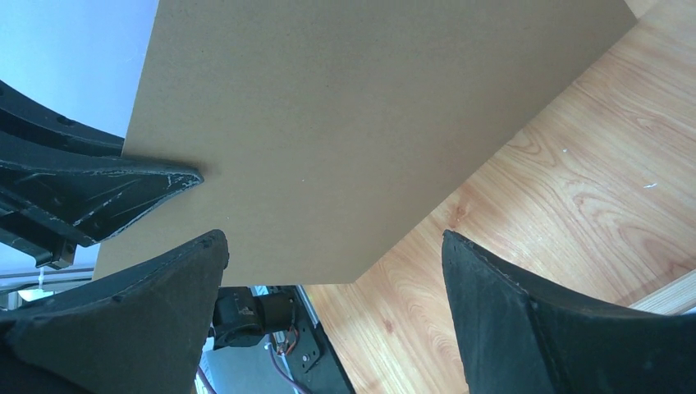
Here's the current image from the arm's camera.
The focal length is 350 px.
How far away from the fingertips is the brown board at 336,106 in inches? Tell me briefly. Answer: 4.8 in.
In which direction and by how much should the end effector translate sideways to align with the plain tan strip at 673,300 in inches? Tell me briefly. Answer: Something like 8.8 in to the right.
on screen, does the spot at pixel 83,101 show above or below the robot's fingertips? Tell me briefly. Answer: The spot at pixel 83,101 appears above the robot's fingertips in the picture.
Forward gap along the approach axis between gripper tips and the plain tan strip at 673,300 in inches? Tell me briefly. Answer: Looks like 0.5 in.
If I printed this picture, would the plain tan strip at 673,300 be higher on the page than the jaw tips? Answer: No.
